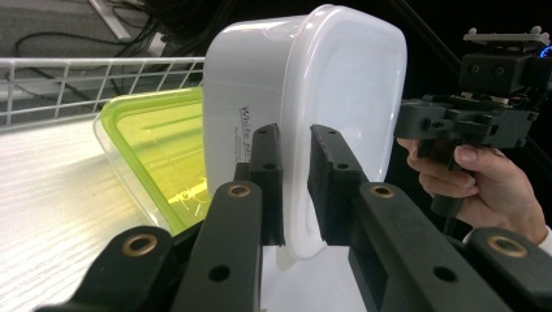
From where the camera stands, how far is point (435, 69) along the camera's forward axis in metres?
1.051

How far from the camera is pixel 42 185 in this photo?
0.169m

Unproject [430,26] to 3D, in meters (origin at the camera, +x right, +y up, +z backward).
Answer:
(0.586, 0.494, -1.065)

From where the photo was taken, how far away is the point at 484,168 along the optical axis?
22.6cm

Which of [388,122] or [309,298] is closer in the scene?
[388,122]

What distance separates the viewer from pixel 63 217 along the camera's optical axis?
164 millimetres

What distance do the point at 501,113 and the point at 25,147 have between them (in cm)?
32.7

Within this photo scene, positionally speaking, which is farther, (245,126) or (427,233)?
(245,126)

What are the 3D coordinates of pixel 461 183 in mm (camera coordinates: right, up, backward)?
(163, -24, -247)

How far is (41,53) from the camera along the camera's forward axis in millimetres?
1118

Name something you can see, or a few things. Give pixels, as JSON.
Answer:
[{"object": "green-lidded clear box", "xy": [162, 150]}]

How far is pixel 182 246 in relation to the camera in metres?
0.067

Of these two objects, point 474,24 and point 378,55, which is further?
point 474,24

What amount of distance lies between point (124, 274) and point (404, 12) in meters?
1.298

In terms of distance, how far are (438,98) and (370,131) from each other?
11.6 cm

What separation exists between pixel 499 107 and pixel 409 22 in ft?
3.412

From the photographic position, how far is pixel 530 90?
9.09 inches

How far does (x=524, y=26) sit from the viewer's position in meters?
0.924
